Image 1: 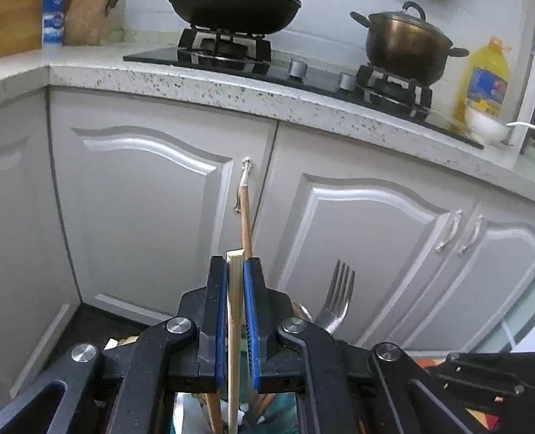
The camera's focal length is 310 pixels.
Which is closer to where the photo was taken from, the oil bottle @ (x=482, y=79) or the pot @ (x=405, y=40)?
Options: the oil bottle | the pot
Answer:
the pot
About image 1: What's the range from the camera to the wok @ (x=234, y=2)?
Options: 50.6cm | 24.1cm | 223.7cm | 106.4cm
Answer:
50.6cm
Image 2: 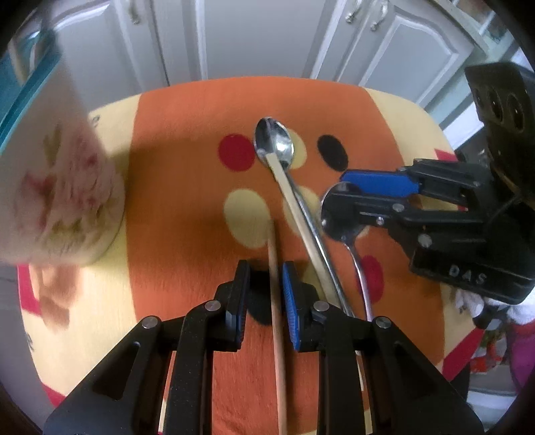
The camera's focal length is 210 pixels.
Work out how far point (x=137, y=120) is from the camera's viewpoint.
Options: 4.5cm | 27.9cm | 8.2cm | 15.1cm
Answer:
15.1cm
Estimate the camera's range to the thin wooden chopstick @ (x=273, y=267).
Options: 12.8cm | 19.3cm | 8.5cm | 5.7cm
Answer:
12.8cm
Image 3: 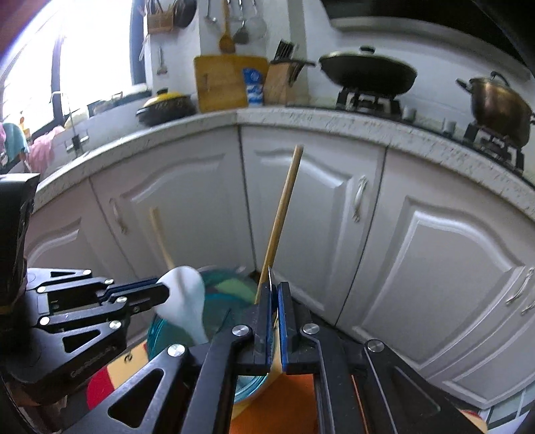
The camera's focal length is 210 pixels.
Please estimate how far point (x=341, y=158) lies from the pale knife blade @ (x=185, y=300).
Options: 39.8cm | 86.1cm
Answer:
39.8cm
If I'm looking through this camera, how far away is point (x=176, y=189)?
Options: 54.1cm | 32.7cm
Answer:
54.1cm
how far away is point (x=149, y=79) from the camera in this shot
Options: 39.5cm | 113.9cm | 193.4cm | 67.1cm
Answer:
67.1cm
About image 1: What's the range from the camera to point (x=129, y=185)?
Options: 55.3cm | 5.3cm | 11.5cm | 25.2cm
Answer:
55.3cm
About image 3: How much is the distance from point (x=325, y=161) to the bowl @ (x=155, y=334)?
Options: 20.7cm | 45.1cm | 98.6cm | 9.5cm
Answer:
45.1cm
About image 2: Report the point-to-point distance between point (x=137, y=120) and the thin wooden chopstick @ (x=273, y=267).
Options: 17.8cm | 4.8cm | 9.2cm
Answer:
17.8cm
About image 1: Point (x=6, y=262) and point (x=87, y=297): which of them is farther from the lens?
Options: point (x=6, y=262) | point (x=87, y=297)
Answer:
point (x=87, y=297)
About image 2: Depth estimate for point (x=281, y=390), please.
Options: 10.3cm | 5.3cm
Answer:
10.3cm
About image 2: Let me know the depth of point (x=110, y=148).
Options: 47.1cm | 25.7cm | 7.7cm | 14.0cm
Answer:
14.0cm
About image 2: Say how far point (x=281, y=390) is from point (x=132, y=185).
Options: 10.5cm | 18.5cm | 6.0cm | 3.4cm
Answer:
18.5cm
